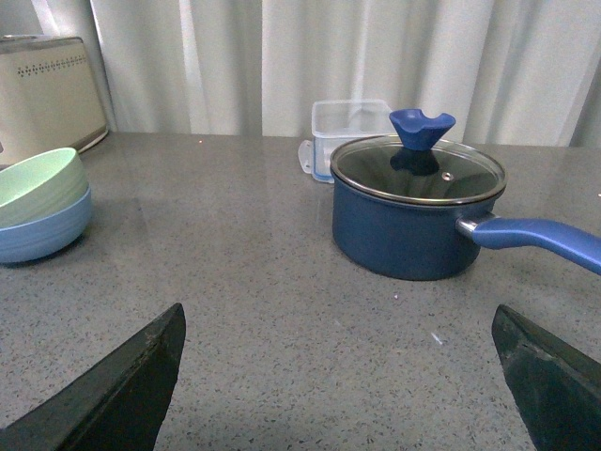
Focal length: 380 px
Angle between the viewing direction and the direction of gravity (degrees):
60
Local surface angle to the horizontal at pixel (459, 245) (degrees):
84
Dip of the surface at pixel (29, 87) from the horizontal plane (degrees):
90
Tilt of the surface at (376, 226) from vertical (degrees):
5
